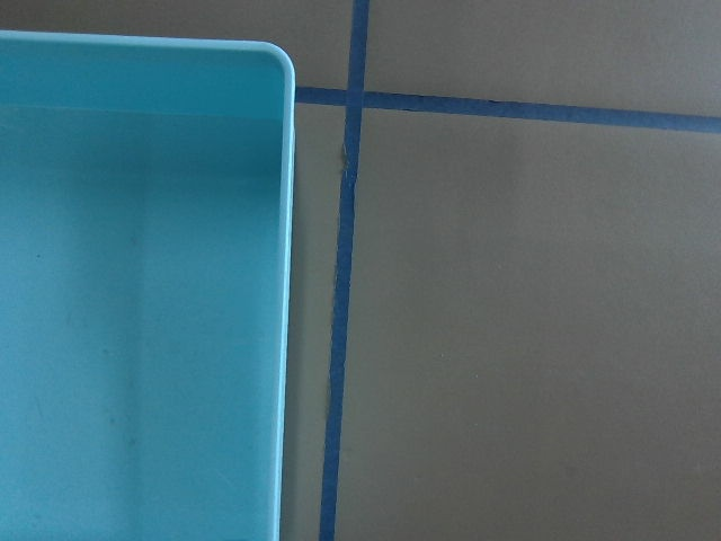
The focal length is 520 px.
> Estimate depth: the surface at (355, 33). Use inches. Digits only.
13.0
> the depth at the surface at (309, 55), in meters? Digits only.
0.329
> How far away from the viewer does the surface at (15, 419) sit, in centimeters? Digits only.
33.3
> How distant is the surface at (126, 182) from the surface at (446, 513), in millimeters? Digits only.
299
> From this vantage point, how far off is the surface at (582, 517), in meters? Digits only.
0.351
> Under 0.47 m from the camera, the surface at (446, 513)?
yes
